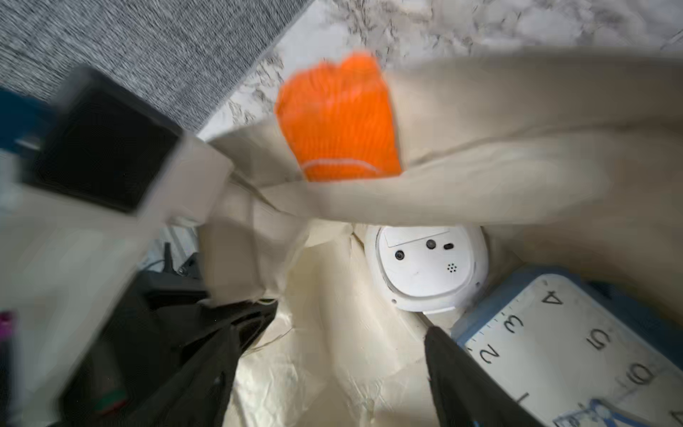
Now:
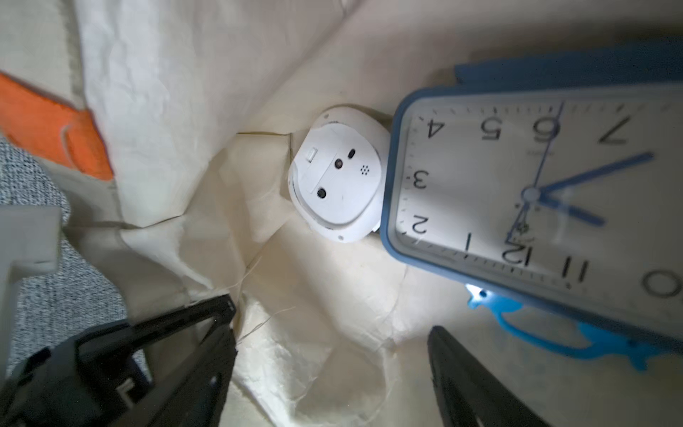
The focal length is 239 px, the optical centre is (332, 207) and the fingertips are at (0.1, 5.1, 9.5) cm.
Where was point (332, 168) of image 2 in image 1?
[421, 243]
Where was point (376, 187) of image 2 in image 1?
[454, 288]
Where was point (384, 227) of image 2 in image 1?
[456, 333]
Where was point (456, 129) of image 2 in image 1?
[568, 315]
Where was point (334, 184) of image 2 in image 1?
[416, 256]
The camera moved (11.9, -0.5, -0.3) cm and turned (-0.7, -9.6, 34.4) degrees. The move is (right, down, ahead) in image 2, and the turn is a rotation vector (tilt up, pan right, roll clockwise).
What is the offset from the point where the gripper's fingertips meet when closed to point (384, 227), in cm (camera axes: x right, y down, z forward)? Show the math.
Match in image 1: (456, 333)
Lens distortion: small
With the camera's turn undone = (456, 333) rotated by (0.7, 9.6, -34.4) degrees = (568, 230)
Disparity in x = 568 - 384 = 184 px
Pixels from centre = 568 - 332 = 236 px
Depth = (focal length * move right - pixels from centre * move ahead) / disparity = (239 * 11.9 - 236 * (-0.3)) / 184 = (2844.1 - (-70.8)) / 184 = 2914.9 / 184 = 15.8 cm
Right of the camera = (x - centre x) * depth / focal length = (384 - 332) * 15.8 / 239 = 3.4 cm
Down from the camera = (y - centre y) * depth / focal length = (227 - 207) * 15.8 / 239 = 1.3 cm
Offset = (right, down, depth) - fingertips = (3.4, 1.3, 15.8) - (0.1, 5.1, 9.5) = (3.3, -3.8, 6.3) cm
Between the fingers? no
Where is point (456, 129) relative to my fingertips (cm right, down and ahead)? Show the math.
Match in image 1: (568, 315)
Lens distortion: small
With the camera's turn undone = (568, 315) rotated by (0.7, 9.6, -34.4) degrees = (688, 136)
Disparity in x = 688 - 456 = 232 px
Pixels from centre = 688 - 332 = 356 px
Depth = (focal length * move right - pixels from centre * move ahead) / disparity = (239 * 11.9 - 356 * (-0.3)) / 232 = (2844.1 - (-106.8)) / 232 = 2950.9 / 232 = 12.7 cm
Right of the camera: about 6.6 cm
Down from the camera: about -3.9 cm
Offset = (right, down, depth) - fingertips = (6.6, -3.9, 12.7) - (0.1, 5.1, 9.5) = (6.5, -9.0, 3.2) cm
Between the fingers? no
